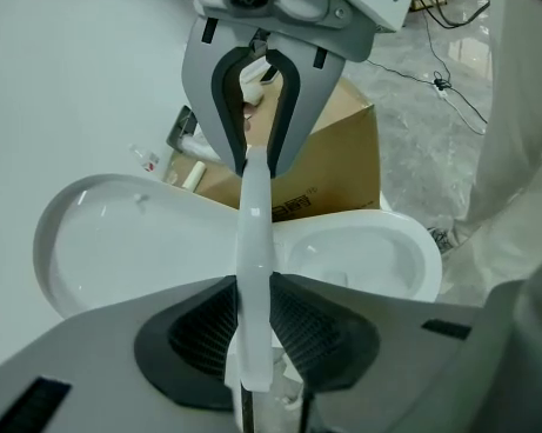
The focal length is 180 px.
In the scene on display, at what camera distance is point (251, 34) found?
67mm

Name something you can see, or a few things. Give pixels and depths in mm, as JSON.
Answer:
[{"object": "seat", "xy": [254, 231], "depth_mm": 122}, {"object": "bowl", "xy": [366, 255], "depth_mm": 576}]

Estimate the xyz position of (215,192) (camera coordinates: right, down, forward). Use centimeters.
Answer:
(-16.2, -6.9, 49.8)

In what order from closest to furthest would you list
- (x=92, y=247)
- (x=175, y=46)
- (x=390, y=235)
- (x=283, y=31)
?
(x=283, y=31), (x=92, y=247), (x=390, y=235), (x=175, y=46)

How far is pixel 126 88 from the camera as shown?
1.727 ft

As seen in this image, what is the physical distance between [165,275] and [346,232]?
484 millimetres

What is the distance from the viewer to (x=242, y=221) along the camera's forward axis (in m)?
0.124

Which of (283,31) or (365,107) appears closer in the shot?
(283,31)

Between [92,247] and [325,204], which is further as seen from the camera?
[325,204]

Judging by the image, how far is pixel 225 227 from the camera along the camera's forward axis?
52.0 cm

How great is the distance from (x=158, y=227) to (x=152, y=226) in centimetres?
1.4

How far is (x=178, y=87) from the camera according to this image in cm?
85.9

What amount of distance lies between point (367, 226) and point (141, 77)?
3.953 feet

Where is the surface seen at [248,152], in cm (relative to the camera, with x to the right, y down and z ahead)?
(-1.8, -5.4, 14.2)

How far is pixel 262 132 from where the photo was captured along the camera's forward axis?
0.483m

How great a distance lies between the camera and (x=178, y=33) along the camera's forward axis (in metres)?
0.990

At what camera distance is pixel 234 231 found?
547mm

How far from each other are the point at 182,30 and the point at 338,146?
2.136 meters
